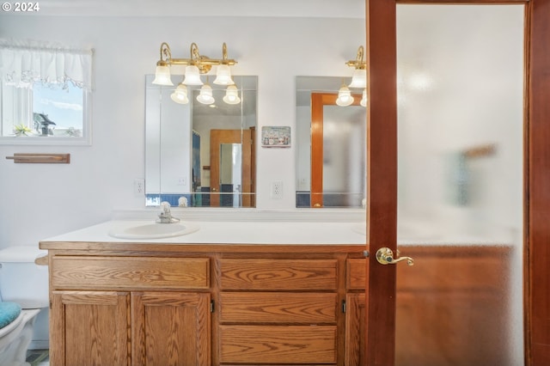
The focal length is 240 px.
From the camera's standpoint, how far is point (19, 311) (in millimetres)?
1341

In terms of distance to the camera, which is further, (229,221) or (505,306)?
(229,221)

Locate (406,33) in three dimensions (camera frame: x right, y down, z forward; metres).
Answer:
(0.52, -0.60, 0.95)

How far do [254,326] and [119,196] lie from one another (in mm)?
1395

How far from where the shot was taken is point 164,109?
1811 millimetres

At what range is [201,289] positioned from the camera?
4.08ft

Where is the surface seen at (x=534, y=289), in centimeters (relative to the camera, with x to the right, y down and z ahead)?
(98, 40, 90)

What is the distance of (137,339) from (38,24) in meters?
2.33

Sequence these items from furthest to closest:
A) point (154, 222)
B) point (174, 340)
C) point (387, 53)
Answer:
point (154, 222) > point (174, 340) > point (387, 53)

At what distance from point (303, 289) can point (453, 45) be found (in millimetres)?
1279

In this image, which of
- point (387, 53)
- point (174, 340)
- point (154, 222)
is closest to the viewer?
point (387, 53)

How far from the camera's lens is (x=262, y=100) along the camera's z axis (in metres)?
1.81

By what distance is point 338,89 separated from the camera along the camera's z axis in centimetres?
182

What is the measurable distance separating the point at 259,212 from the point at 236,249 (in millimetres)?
602

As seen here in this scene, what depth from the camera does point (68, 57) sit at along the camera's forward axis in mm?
1752

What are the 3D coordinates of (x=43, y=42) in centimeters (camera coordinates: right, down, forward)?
(-167, -102, 172)

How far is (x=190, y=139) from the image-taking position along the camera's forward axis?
181 cm

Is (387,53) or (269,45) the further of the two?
(269,45)

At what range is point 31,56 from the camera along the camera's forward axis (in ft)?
5.64

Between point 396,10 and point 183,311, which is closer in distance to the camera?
point 396,10

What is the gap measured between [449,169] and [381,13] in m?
0.67

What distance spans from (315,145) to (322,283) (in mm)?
999

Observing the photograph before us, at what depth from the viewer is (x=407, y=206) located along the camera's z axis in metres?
0.97
